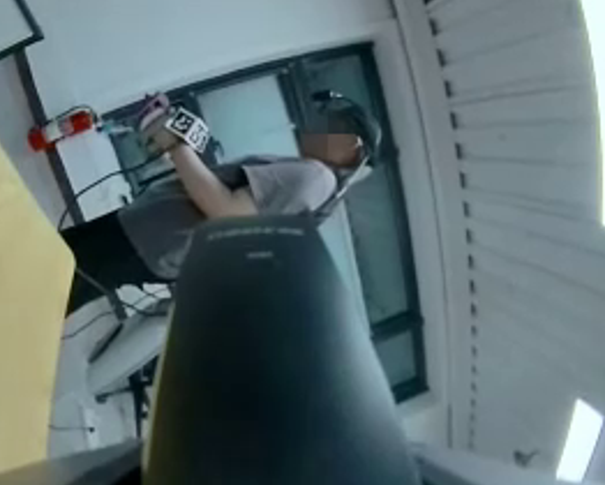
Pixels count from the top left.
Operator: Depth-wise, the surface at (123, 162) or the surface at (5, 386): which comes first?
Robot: The surface at (5, 386)
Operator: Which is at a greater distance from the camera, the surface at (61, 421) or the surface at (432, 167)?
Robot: The surface at (432, 167)
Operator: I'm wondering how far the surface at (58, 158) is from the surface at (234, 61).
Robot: 1.33 meters
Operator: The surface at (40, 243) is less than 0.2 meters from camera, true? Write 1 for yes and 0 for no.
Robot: 0
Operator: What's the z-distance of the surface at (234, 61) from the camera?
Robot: 2.17 meters
